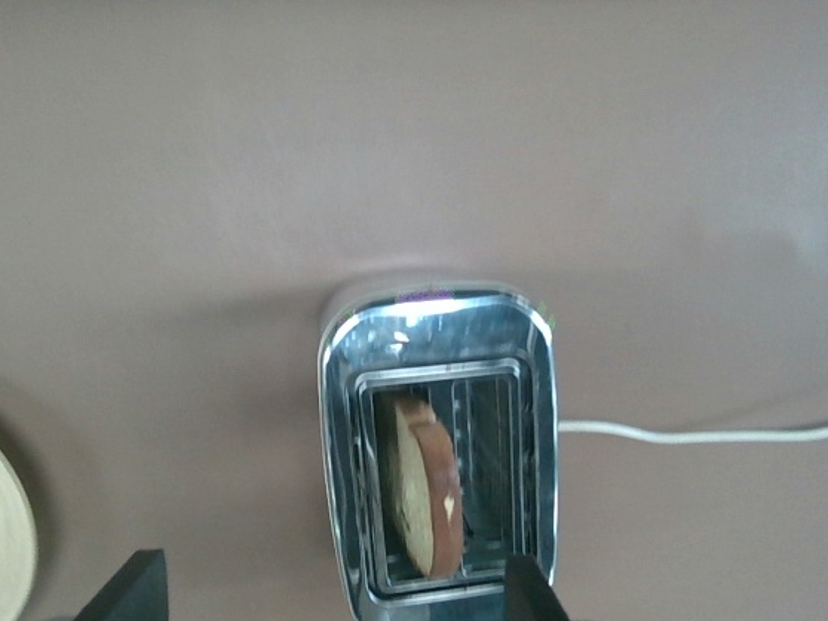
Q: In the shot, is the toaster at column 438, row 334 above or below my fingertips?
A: Above
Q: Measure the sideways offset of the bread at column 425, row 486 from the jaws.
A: Right 1.5 inches
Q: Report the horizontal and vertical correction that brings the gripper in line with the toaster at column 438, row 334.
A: Right 1.9 inches / up 2.0 inches
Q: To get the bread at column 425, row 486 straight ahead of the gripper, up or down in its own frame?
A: Down
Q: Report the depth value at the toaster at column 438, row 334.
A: 14.2 inches
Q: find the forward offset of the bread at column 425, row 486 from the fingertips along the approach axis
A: 6.6 inches
